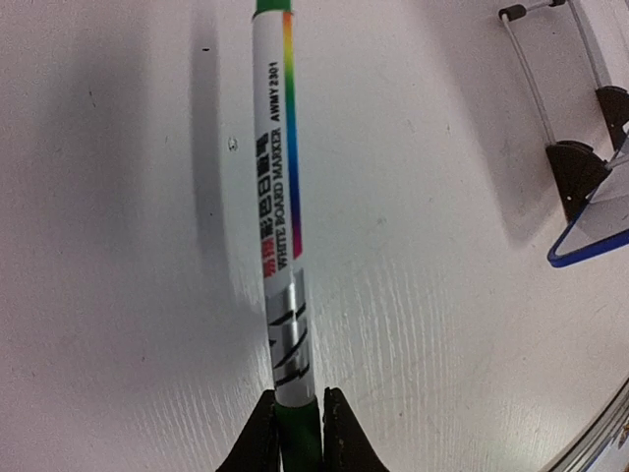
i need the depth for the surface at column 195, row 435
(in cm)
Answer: ~11.9 centimetres
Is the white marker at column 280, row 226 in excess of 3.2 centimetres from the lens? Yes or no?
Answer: yes
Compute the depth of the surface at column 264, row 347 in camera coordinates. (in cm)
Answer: ~12.9 centimetres
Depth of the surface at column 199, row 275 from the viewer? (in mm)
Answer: ~121 millimetres
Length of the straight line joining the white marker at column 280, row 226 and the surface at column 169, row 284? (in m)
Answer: ~0.073 metres
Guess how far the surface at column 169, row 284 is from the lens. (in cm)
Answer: ~11.7 centimetres
